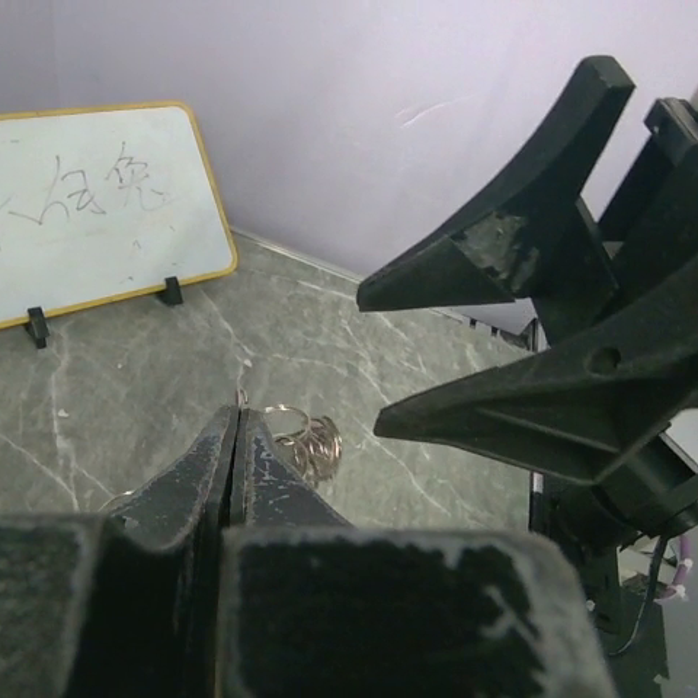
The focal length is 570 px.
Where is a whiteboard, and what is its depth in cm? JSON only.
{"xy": [67, 210], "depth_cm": 59.3}
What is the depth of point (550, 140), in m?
0.199
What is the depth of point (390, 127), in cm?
65.3
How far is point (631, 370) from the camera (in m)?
0.157
